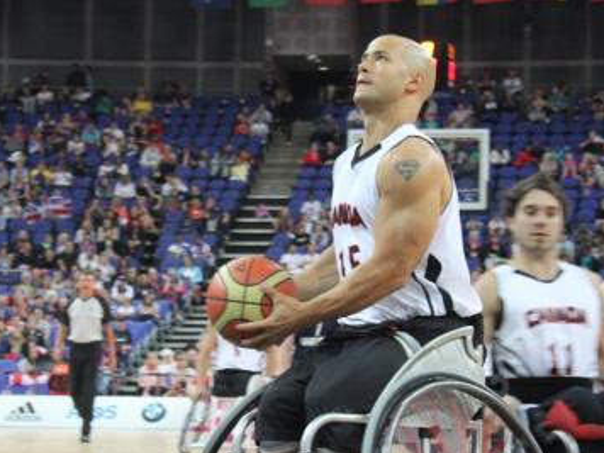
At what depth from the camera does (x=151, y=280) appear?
2382 centimetres

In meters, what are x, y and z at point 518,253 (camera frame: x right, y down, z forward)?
(0.85, 0.11, 6.54)

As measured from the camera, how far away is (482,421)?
4.93 metres

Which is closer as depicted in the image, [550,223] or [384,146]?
[384,146]

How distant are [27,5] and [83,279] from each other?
18.6 m

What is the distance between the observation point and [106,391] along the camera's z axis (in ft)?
68.4

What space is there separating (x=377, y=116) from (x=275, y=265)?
0.60m

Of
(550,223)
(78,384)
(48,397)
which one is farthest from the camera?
(48,397)

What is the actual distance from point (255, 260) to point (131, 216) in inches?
824

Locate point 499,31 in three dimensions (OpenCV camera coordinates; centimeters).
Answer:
(389, -384, 3290)

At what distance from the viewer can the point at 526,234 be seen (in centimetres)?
638

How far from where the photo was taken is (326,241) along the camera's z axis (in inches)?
949

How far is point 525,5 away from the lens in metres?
32.8

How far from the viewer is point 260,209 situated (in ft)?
89.2

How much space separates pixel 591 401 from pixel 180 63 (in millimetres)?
28667

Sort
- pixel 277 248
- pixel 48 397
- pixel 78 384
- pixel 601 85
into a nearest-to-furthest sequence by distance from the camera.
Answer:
pixel 78 384, pixel 48 397, pixel 277 248, pixel 601 85

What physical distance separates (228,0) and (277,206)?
460 centimetres

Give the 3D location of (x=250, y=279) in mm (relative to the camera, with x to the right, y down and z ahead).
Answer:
(-152, 154, 4849)

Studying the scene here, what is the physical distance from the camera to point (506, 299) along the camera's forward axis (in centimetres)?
632

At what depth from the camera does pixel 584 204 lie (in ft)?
82.3

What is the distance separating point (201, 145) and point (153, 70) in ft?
17.3

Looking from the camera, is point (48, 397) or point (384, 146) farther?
point (48, 397)

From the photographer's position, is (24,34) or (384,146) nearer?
(384,146)
